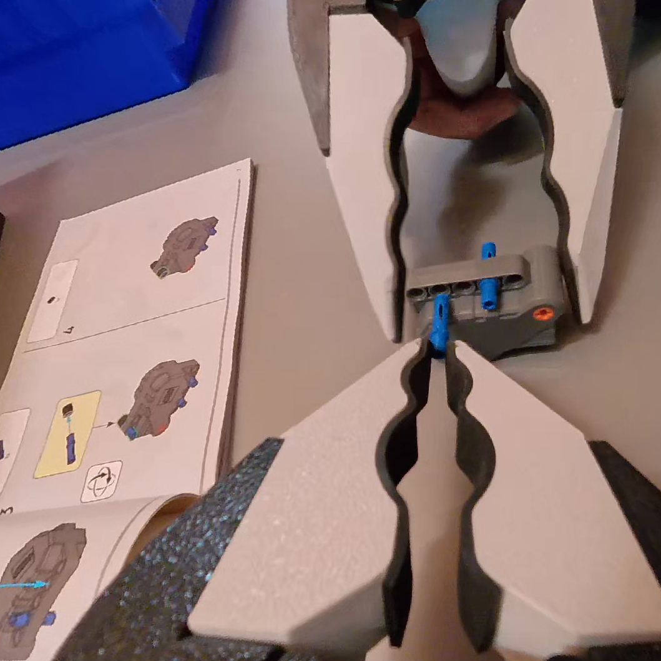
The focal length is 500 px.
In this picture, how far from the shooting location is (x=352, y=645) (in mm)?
66

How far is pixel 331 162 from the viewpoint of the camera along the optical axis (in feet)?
0.578

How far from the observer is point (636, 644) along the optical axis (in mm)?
51

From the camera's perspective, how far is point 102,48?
1.228 feet

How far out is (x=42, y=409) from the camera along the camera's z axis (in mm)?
264

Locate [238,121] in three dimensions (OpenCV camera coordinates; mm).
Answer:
(-47, -122, 343)

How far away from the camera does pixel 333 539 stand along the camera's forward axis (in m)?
0.074

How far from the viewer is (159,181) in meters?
0.340

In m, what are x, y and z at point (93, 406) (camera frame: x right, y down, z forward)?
(-0.101, 0.037, 0.251)

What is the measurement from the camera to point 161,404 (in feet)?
0.767

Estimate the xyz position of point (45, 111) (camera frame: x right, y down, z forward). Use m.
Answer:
(-0.182, -0.143, 0.418)

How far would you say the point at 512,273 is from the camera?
149mm
